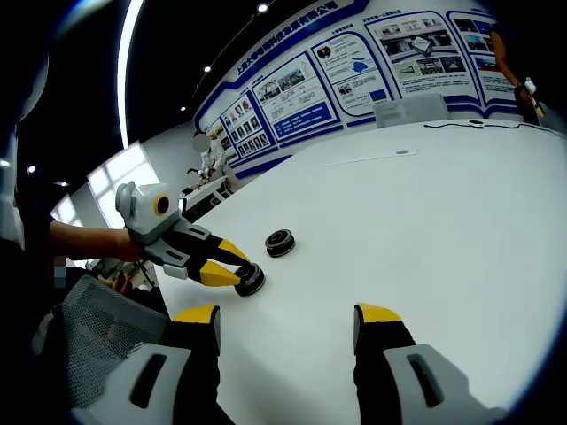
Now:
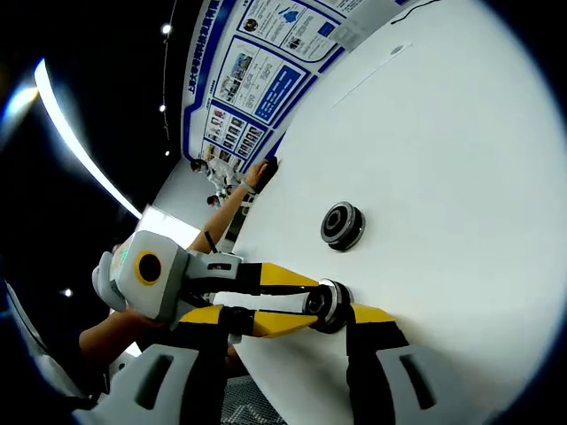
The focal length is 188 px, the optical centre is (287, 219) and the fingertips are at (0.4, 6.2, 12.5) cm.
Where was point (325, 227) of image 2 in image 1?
[270, 238]
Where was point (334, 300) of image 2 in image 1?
[254, 275]
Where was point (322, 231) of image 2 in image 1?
[267, 239]
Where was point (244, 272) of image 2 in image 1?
[210, 239]
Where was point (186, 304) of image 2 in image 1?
[163, 241]
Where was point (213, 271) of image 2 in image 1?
[191, 232]
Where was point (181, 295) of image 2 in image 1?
[162, 236]
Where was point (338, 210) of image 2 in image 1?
[282, 232]
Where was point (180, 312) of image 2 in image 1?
[157, 244]
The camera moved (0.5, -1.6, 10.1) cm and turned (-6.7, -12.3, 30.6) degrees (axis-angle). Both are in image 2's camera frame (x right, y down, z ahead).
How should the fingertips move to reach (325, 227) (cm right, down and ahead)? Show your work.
Same point in image 1: (270, 238)
Lens distortion: too large to triangulate
Depth by eye ≈ 17.6 cm
Right of the camera ≈ 3.7 cm
Down from the camera ≈ 0.8 cm
Offset = (right, down, depth) - fingertips = (3.7, 0.8, 17.6) - (0.4, 6.2, 12.5) = (3.3, -5.4, 5.1) cm
Between the fingers? no
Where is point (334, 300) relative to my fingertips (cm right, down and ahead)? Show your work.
Same point in image 1: (254, 275)
Lens distortion: small
Without the rotation = (254, 275) rotated by (6.7, 12.3, -30.6) degrees = (320, 251)
Shift in y = 251 - 300 = -49 px
Pixels from centre = 251 - 219 = 32 px
Depth = (focal length × move down - pixels from centre × move ahead) / shift = (188 × (-1.6) - 32 × 10.1) / (-49) = (-300.8 - 323.2) / (-49) = -624 / (-49) = 12.7 cm
Right of the camera ≈ 3.5 cm
Down from the camera ≈ 6.0 cm
Offset = (right, down, depth) - fingertips = (3.5, 6.0, 12.7) - (0.4, 6.2, 12.5) = (3.1, -0.2, 0.2) cm
Between the fingers? maybe
